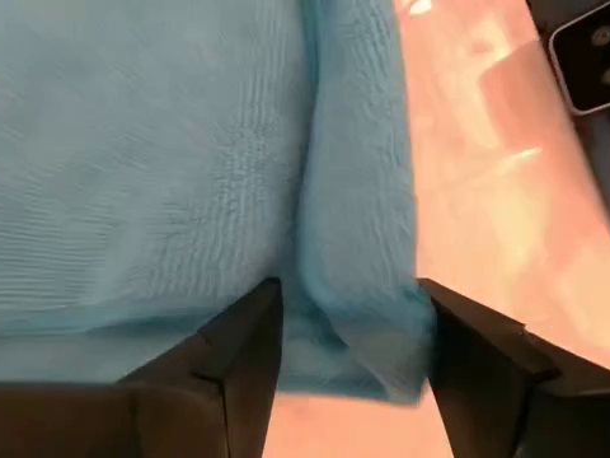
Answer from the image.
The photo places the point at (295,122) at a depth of 13.3 centimeters.
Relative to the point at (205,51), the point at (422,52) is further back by 3.9 centimeters.
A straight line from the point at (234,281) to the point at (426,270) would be 7.8 centimeters long.
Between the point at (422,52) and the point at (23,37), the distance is 13.6 centimeters.
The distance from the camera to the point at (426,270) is 15.7 centimeters.
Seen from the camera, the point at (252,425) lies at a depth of 7.5 centimeters.
